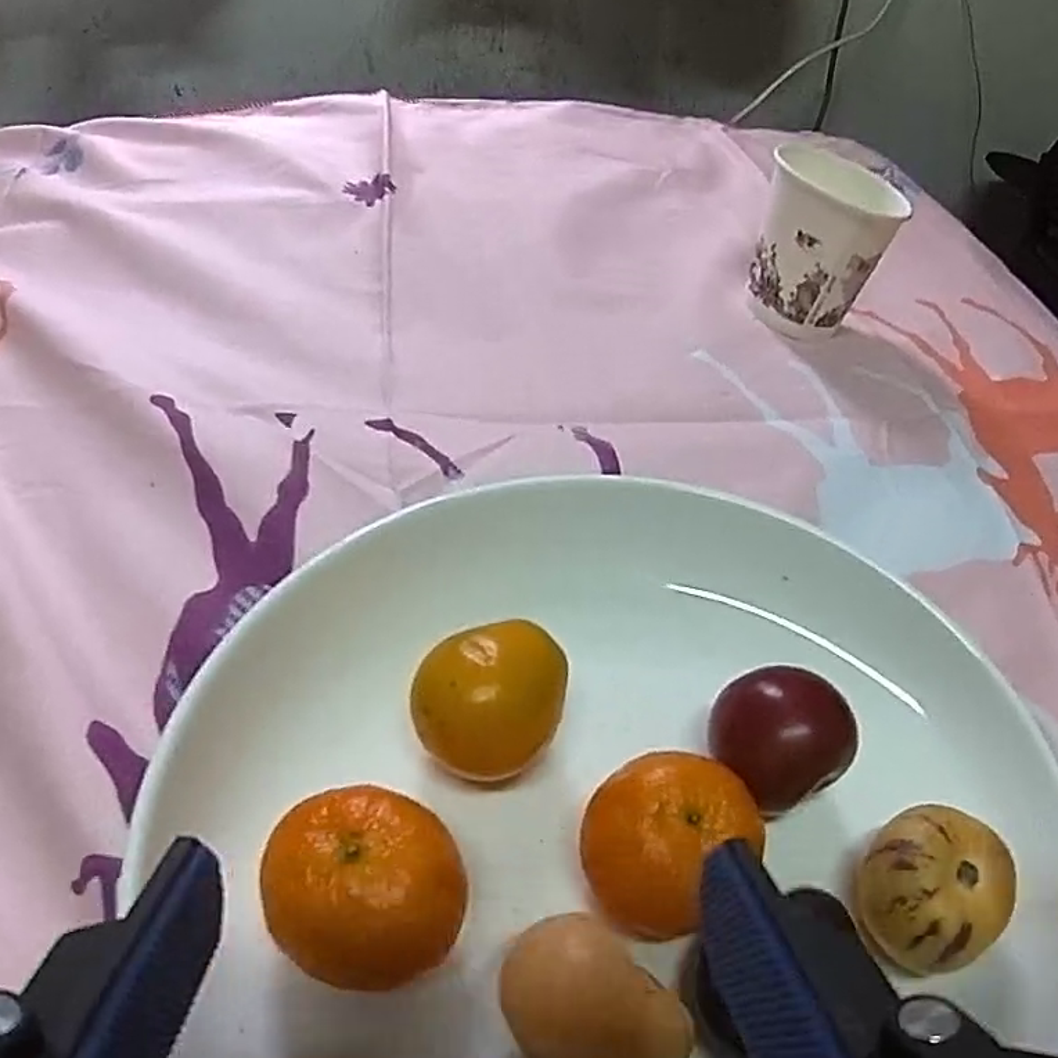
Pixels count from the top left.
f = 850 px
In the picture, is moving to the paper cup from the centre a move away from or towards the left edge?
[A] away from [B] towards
[A] away from
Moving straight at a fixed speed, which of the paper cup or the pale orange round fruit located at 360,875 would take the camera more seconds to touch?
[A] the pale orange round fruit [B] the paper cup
[B] the paper cup
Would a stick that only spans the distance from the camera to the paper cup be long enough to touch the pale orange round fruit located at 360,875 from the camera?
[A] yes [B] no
[A] yes
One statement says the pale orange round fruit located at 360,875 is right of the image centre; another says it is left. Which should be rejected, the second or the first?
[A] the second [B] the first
[B] the first
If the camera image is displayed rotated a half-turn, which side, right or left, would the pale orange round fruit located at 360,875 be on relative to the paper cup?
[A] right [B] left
[A] right
